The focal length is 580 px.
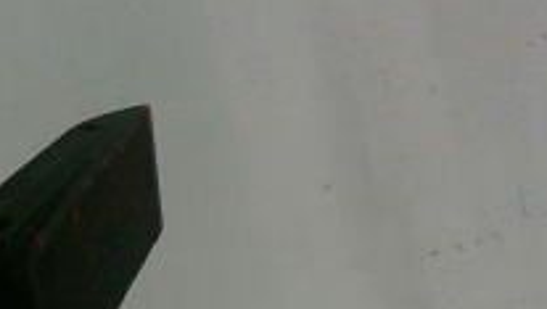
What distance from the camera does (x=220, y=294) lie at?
0.893 ft

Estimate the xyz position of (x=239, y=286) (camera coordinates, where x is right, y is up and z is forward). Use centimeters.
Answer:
(-1.4, -5.9, 27.1)

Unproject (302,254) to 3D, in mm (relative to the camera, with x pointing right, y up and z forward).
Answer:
(14, -45, 268)

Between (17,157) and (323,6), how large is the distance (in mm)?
153

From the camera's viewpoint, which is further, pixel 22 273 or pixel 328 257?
pixel 328 257

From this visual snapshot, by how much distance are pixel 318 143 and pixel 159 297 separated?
99mm

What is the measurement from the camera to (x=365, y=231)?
0.264 meters

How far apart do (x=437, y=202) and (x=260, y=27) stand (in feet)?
0.373

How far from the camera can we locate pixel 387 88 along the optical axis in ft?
0.845

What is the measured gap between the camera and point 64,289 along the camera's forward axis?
0.242ft

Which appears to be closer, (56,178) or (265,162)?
(56,178)

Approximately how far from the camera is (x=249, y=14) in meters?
0.260

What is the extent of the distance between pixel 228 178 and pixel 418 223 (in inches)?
3.51

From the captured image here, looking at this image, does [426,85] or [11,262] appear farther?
[426,85]

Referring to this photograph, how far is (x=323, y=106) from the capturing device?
0.261m

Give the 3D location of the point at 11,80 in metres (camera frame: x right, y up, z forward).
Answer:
(-0.116, 0.034, 0.271)

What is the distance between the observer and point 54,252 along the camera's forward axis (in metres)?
0.071

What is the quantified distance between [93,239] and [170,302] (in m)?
0.203

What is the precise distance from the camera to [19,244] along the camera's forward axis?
66 mm

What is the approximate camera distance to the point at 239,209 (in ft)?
0.880

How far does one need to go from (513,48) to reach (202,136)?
149 millimetres
